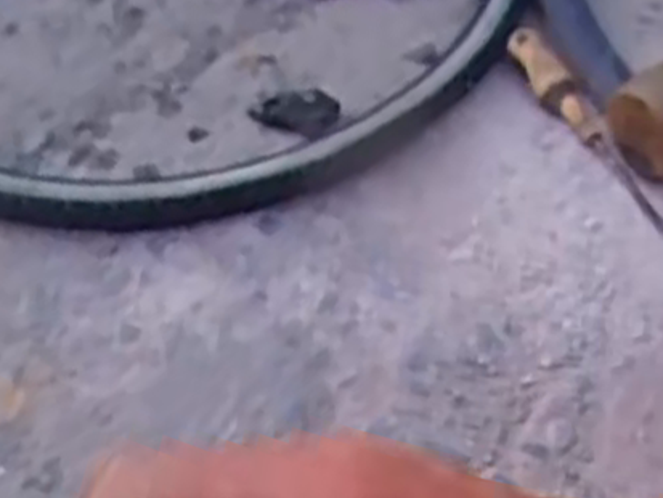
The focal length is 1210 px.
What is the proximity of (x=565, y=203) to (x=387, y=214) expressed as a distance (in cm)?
13.0

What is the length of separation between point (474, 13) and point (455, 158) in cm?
18.0

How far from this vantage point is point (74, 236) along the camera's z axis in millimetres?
893

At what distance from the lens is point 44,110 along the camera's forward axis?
38.97 inches

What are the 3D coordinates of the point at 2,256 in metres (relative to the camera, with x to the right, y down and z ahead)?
(-0.230, 0.004, 0.900)

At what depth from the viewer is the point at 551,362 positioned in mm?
780

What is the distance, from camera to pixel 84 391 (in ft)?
2.68

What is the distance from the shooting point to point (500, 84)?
94.8 centimetres

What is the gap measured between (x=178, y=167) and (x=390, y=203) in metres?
0.17

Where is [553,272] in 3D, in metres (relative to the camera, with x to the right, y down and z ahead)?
(0.153, 0.016, 0.829)

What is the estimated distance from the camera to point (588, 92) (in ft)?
3.05

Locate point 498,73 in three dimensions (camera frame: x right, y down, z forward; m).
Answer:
(0.132, -0.140, 0.950)

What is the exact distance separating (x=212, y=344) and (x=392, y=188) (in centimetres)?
17.4

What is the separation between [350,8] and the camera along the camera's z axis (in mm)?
1033

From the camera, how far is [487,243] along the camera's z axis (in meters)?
0.85

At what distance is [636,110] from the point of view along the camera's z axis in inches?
33.08

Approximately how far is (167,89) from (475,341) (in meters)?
0.35
